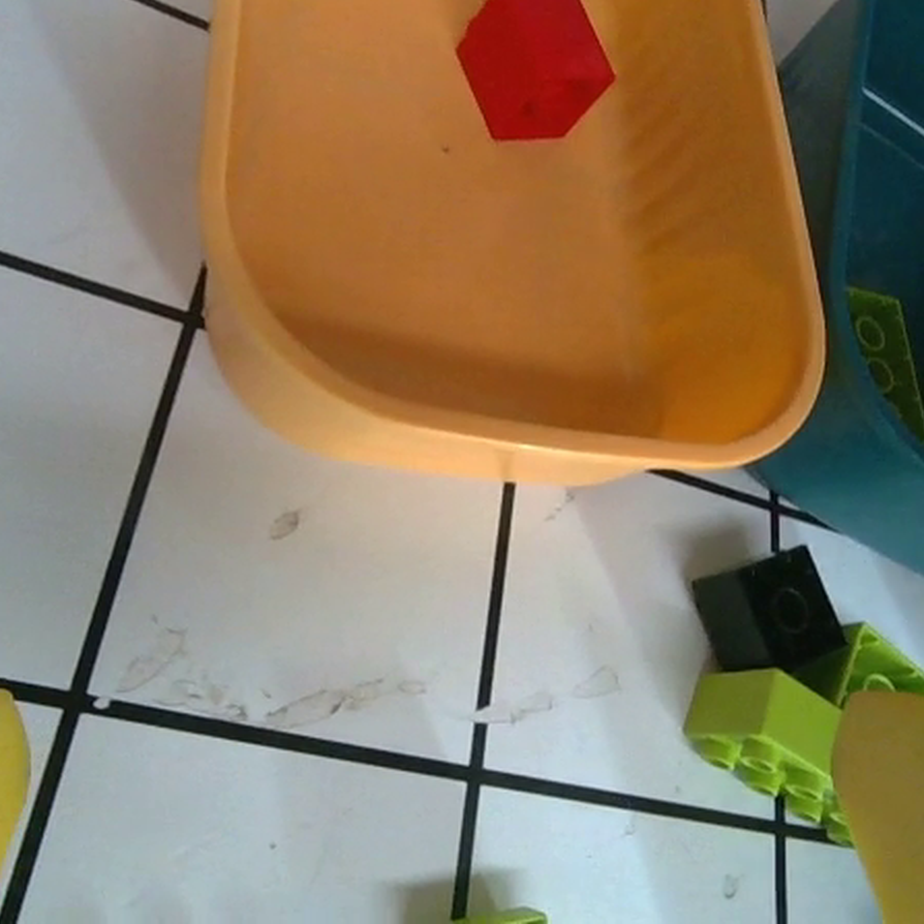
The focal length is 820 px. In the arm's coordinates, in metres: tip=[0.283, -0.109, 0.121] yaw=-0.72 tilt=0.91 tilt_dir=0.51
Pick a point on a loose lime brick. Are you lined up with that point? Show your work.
Loose lime brick: at (765, 728)
Going straight down, the gripper lands at: (231, 741)
Gap right in the picture ≈ 0.130 m
Gap up in the picture ≈ 0.004 m
Picture right, in the arm's axes = (cos(yaw), sin(yaw)) = (cos(-0.72), sin(-0.72)) = (0.752, -0.659)
Picture up, in the arm's axes = (-sin(yaw), cos(yaw)) = (0.659, 0.752)
Move = gap right · picture right + gap up · picture up = 0.130 · (0.752, -0.659) + 0.004 · (0.659, 0.752) = (0.100, -0.083) m
Target = tip + move = (0.283, -0.109) + (0.100, -0.083) = (0.383, -0.192) m
Length of the move = √(0.100² + (-0.083)²) = 0.130 m
Lined up (within 0.02 m)? 0.130 ≥ 0.02, so no
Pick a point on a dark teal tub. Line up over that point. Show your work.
Dark teal tub: at (916, 180)
Going straight down, the gripper lands at: (231, 741)
Gap right in the picture ≈ 0.285 m
Gap up in the picture ≈ 0.239 m
Picture right, in the arm's axes = (cos(yaw), sin(yaw)) = (cos(-0.72), sin(-0.72)) = (0.752, -0.659)
Picture up, in the arm's axes = (-sin(yaw), cos(yaw)) = (0.659, 0.752)
Move = gap right · picture right + gap up · picture up = 0.285 · (0.752, -0.659) + 0.239 · (0.659, 0.752) = (0.372, -0.008) m
Target = tip + move = (0.283, -0.109) + (0.372, -0.008) = (0.655, -0.117) m
Length of the move = √(0.372² + (-0.008)²) = 0.372 m
Lined up before the move (within 0.02 m)? 0.372 ≥ 0.02, so no
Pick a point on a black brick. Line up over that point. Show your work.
Black brick: at (767, 606)
Going straight down, the gripper lands at: (231, 741)
Gap right in the picture ≈ 0.144 m
Gap up in the picture ≈ 0.037 m
Picture right, in the arm's axes = (cos(yaw), sin(yaw)) = (cos(-0.72), sin(-0.72)) = (0.752, -0.659)
Picture up, in the arm's axes = (-sin(yaw), cos(yaw)) = (0.659, 0.752)
Move = gap right · picture right + gap up · picture up = 0.144 · (0.752, -0.659) + 0.037 · (0.659, 0.752) = (0.133, -0.067) m
Target = tip + move = (0.283, -0.109) + (0.133, -0.067) = (0.416, -0.176) m
Length of the move = √(0.133² + (-0.067)²) = 0.149 m
Lined up before the move (within 0.02 m)? 0.149 ≥ 0.02, so no
